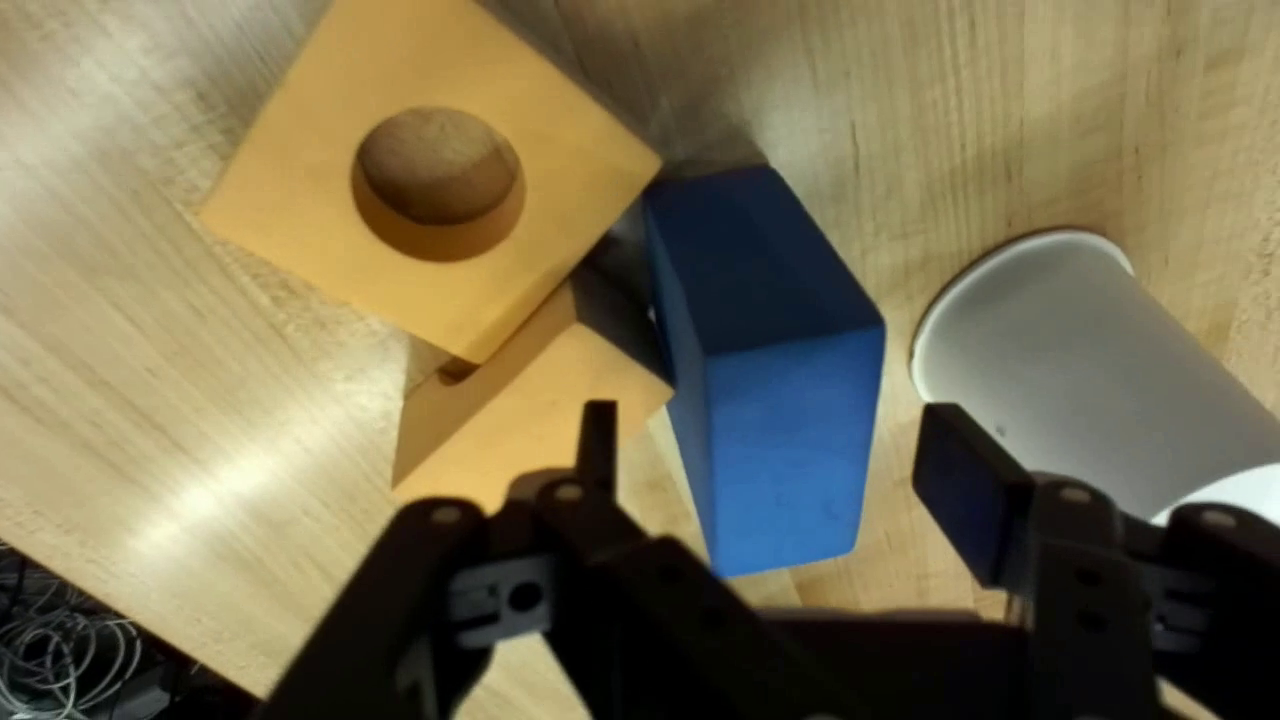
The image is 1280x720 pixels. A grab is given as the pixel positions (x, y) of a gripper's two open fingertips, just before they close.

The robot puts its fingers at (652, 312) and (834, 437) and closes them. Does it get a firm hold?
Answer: No

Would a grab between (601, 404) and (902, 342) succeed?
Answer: Yes

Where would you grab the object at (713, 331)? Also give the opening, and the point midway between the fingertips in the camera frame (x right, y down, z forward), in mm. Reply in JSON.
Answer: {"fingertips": [[635, 450], [881, 306]], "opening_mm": 75, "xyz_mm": [30, 6, 193]}

